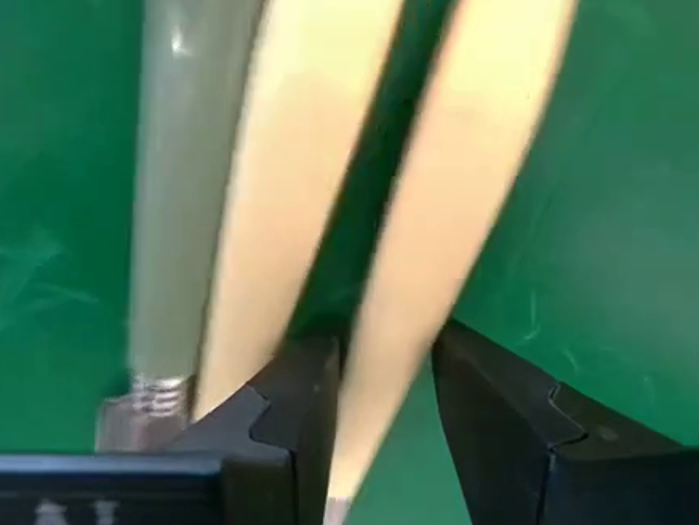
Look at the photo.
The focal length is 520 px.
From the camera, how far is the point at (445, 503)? 12.8 cm
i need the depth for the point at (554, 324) 12.0 cm
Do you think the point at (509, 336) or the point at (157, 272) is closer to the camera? the point at (157, 272)
